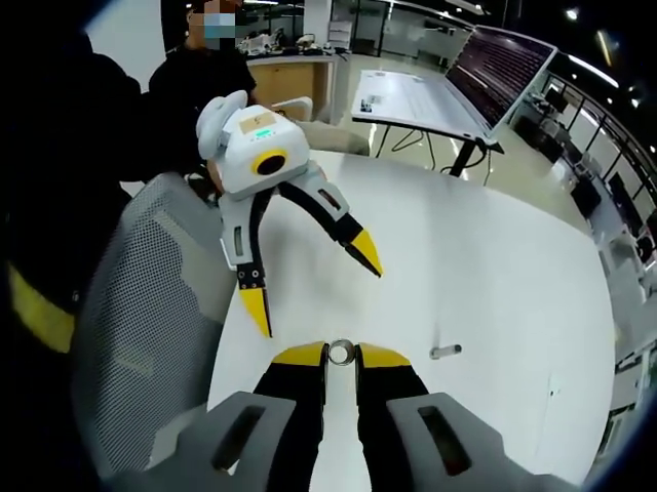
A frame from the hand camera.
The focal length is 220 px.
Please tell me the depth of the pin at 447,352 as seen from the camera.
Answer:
21.1 centimeters
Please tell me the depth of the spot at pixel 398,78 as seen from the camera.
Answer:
41.8 centimeters
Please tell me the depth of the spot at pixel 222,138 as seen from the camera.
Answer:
12.7 centimeters
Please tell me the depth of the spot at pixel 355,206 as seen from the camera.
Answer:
36.7 centimeters
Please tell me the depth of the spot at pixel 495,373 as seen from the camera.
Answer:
22.5 centimeters
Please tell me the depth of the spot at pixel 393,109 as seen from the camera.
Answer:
30.8 centimeters
